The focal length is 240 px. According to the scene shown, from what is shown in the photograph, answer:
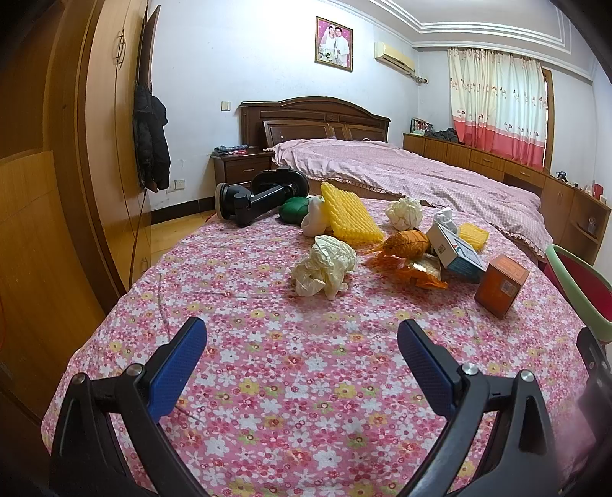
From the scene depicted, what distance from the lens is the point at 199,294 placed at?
0.206 metres

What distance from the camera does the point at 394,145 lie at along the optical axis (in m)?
2.853

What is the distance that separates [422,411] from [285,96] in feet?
8.159

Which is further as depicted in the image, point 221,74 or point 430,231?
point 221,74

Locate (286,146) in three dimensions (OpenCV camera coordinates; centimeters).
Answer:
(-14.5, -91.0, 186.7)

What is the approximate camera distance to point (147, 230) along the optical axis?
50.14 inches

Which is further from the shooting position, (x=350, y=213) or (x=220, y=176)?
(x=220, y=176)

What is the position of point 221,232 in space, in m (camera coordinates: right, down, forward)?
(-0.118, -0.029, 0.325)

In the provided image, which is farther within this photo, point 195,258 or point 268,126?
point 268,126

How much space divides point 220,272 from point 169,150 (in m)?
1.940

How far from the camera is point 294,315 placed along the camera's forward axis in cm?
18.9

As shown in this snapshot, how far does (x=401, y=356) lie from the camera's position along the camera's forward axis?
146 mm

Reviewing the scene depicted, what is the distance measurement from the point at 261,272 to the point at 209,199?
1.995 metres

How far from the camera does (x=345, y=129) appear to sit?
7.847ft

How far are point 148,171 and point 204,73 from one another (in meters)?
1.067

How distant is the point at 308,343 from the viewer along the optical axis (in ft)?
0.533

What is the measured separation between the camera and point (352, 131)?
246.0cm

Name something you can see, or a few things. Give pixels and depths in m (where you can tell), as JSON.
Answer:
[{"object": "orange box", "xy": [500, 285], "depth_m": 0.164}, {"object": "bed", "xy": [402, 169]}, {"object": "wardrobe", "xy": [95, 153]}, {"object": "nightstand", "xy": [241, 166], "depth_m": 1.706}, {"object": "crumpled cream paper wad", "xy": [325, 267], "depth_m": 0.195}, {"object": "white-blue carton", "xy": [454, 248], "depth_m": 0.185}]
